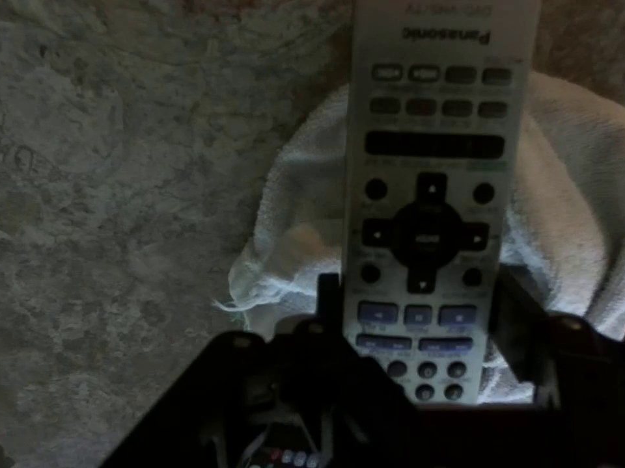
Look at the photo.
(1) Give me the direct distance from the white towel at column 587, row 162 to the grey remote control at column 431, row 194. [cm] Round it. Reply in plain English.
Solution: Measured in 3D, the distance from the white towel at column 587, row 162 to the grey remote control at column 431, row 194 is 11cm.
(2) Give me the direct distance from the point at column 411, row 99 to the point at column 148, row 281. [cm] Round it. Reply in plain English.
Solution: Measured in 3D, the distance from the point at column 411, row 99 to the point at column 148, row 281 is 18cm.
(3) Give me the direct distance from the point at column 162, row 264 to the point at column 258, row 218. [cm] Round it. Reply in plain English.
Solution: Measured in 3D, the distance from the point at column 162, row 264 to the point at column 258, row 218 is 6cm.
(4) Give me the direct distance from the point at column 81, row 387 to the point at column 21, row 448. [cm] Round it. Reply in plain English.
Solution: Measured in 3D, the distance from the point at column 81, row 387 to the point at column 21, row 448 is 6cm.
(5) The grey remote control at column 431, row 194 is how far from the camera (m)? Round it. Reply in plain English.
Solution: The grey remote control at column 431, row 194 lies at roughly 0.14m from the camera.
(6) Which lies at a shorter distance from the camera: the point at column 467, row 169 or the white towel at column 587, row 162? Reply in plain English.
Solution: Comparing the point at column 467, row 169 with the white towel at column 587, row 162, the nearer to the camera is the point at column 467, row 169.
